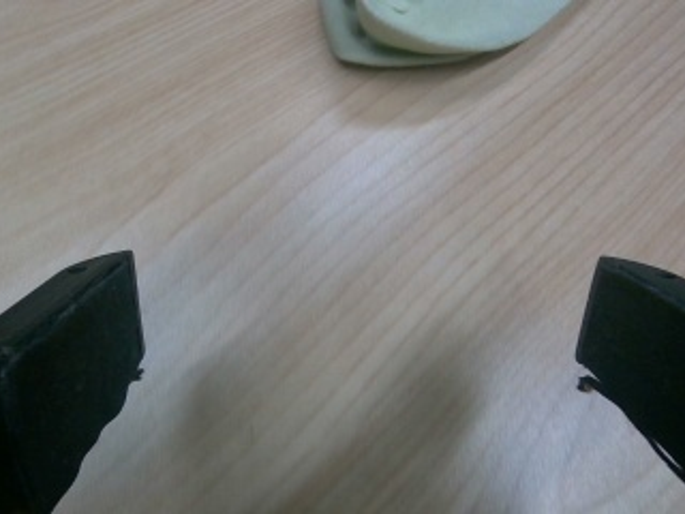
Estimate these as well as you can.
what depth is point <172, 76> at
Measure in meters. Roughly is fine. 0.15 m.
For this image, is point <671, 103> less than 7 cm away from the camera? no
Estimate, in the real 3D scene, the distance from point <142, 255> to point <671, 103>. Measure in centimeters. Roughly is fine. It's about 19 cm.
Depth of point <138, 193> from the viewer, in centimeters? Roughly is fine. Roughly 14 cm from the viewpoint.
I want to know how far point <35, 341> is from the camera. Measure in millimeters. Its depth is about 58 mm.
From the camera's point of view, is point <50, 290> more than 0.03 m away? yes
